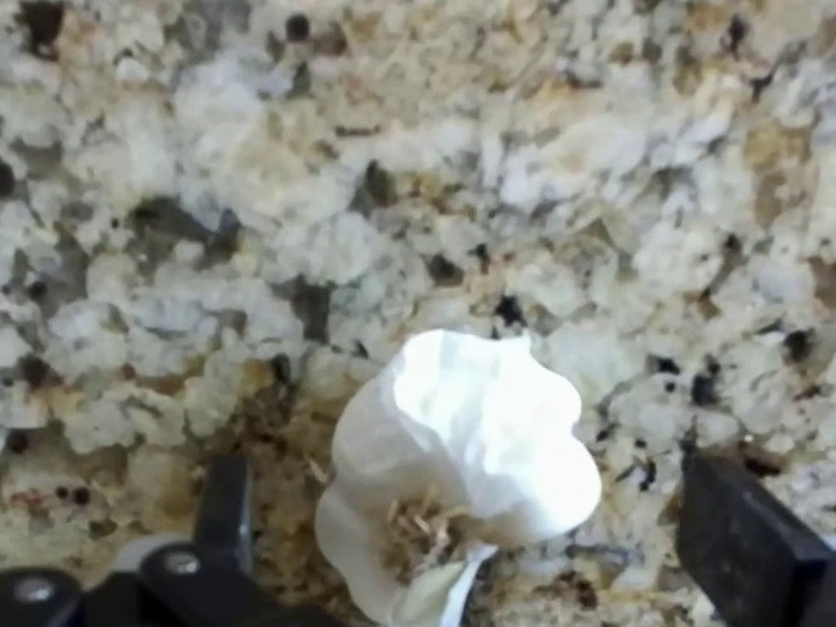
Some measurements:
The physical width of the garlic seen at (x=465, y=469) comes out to 0.04 m.
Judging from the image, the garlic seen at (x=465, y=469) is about 0.05 m long.
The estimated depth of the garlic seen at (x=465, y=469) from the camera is 0.13 m.
